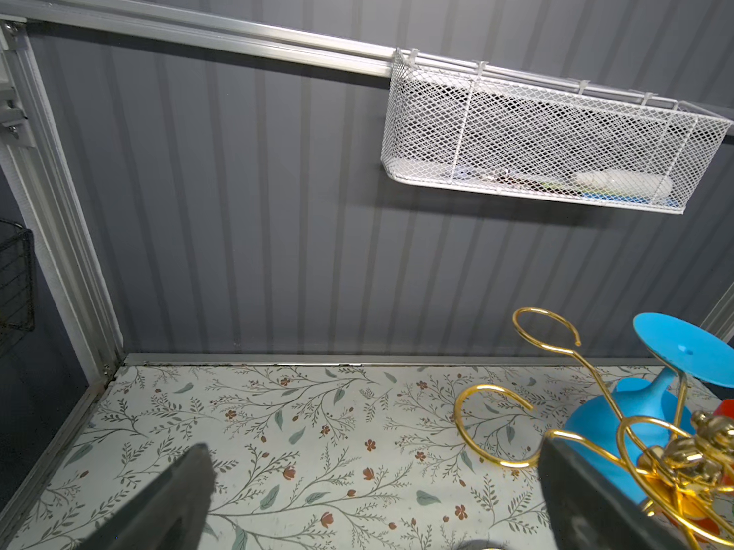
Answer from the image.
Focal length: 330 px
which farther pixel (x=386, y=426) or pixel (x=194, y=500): pixel (x=386, y=426)
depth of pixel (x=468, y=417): 0.550 m
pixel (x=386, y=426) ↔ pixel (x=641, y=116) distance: 0.496 m
